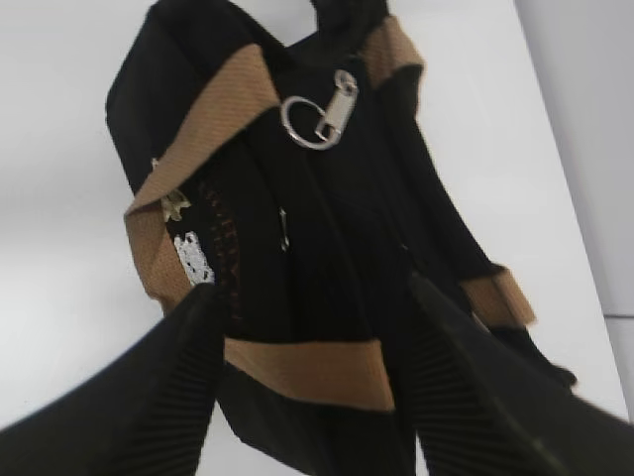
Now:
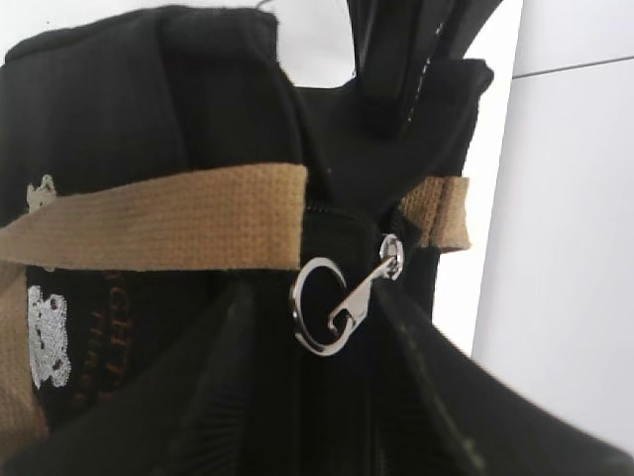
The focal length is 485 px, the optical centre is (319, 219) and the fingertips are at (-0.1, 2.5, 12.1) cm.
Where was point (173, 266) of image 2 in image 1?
[220, 142]
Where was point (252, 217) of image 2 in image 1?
[241, 87]
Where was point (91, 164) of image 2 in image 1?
[168, 126]
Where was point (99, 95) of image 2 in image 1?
[153, 81]
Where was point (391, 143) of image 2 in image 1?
[348, 30]
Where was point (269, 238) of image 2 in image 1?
[254, 93]
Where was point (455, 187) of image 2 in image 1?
[389, 25]
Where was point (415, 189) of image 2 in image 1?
[367, 44]
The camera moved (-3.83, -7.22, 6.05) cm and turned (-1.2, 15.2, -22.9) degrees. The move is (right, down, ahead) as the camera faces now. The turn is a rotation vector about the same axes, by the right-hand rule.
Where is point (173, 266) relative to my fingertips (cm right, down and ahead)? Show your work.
In image 1: (220, 142)
Lens distortion: small
With the camera's turn undone = (220, 142) rotated by (1.2, -15.2, 22.9) degrees = (123, 62)
Shift in y = 62 - 266 = -204 px
Pixels from centre = 62 - 219 = -157 px
Depth = (focal length * move down - pixels from centre * move ahead) / shift = (485 * (-7.22) - (-157) * 6.05) / (-204) = (-3501.7 - (-949.85)) / (-204) = -2551.85 / (-204) = 12.5 cm
Right of the camera = (x - centre x) * depth / focal length = (173 - 319) * 12.5 / 485 = -3.8 cm
Down from the camera = (y - centre y) * depth / focal length = (266 - 219) * 12.5 / 485 = 1.2 cm
From the fingertips = (right, down, depth) - fingertips = (-3.8, 1.2, 12.5) - (-0.1, 2.5, 12.1) = (-3.7, -1.3, 0.4) cm
Between the fingers? maybe
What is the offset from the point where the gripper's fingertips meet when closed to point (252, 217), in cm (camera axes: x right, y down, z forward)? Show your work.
In image 1: (241, 87)
Lens distortion: small
With the camera's turn undone = (241, 87) rotated by (1.2, -15.2, 22.9) degrees = (169, 19)
Shift in y = 19 - 217 = -198 px
Pixels from centre = 19 - 219 = -200 px
Depth = (focal length * move down - pixels from centre * move ahead) / shift = (485 * (-7.22) - (-200) * 6.05) / (-198) = (-3501.7 - (-1210)) / (-198) = -2291.7 / (-198) = 11.6 cm
Right of the camera = (x - centre x) * depth / focal length = (252 - 319) * 11.6 / 485 = -1.6 cm
Down from the camera = (y - centre y) * depth / focal length = (217 - 219) * 11.6 / 485 = 0.0 cm
From the fingertips = (right, down, depth) - fingertips = (-1.6, 0.0, 11.6) - (-0.1, 2.5, 12.1) = (-1.5, -2.5, -0.5) cm
Between the fingers? no
